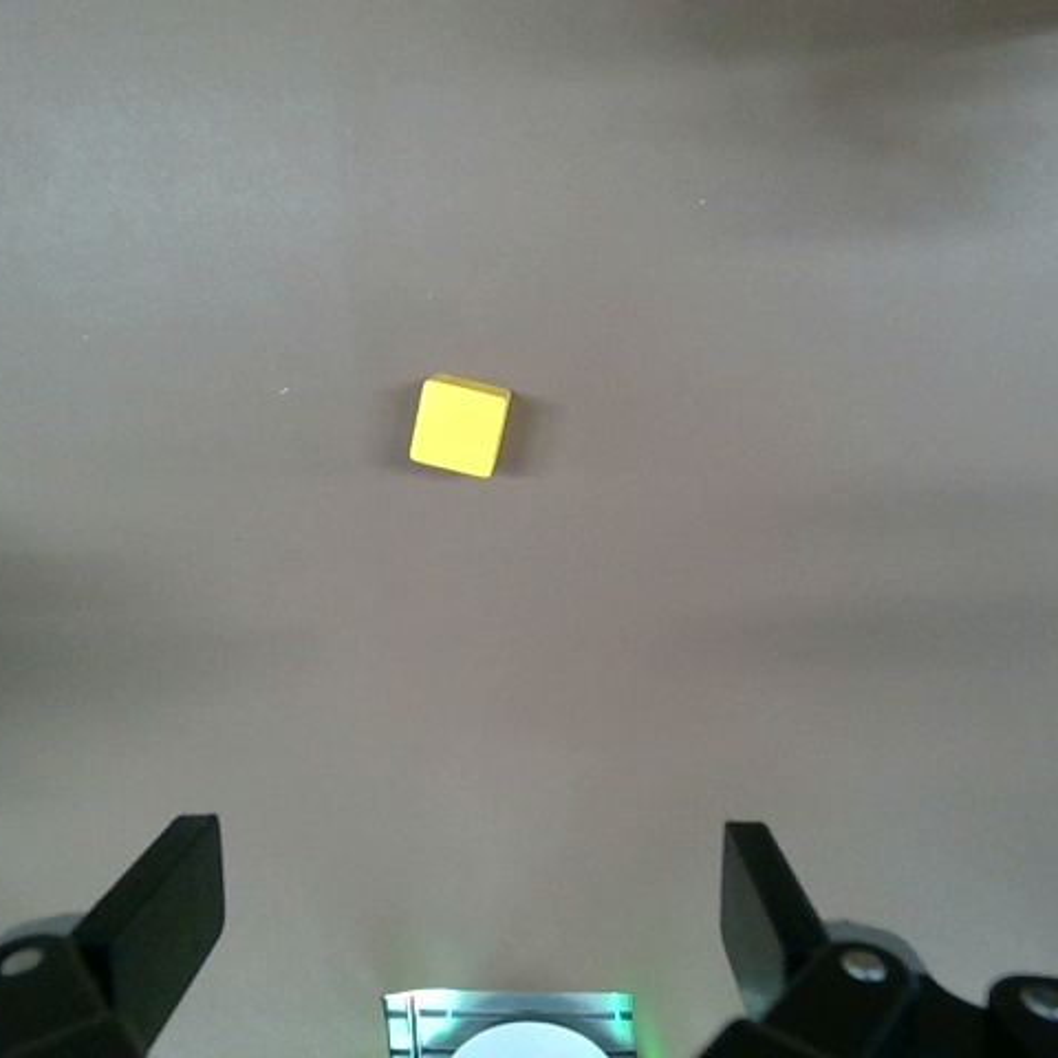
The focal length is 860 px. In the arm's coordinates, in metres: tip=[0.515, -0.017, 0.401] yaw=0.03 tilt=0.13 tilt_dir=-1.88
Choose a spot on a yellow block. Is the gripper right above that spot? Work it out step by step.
Yellow block: pixel (459, 424)
Where the gripper would land: (540, 473)
Gap right in the picture ≈ -0.047 m
Gap up in the picture ≈ 0.038 m
Picture right, in the arm's axes = (cos(yaw), sin(yaw)) = (cos(0.03), sin(0.03)) = (1.000, 0.030)
Picture up, in the arm's axes = (-sin(yaw), cos(yaw)) = (-0.030, 1.000)
Move = gap right × picture right + gap up × picture up = -0.047 × (1.000, 0.030) + 0.038 × (-0.030, 1.000) = (-0.048, 0.037) m
Goal = tip + move = (0.515, -0.017) + (-0.048, 0.037) = (0.467, 0.020) m
Distance to move = √((-0.048)² + 0.037²) = 0.061 m
Lined up (within 0.02 m)? 0.061 ≥ 0.02, so no
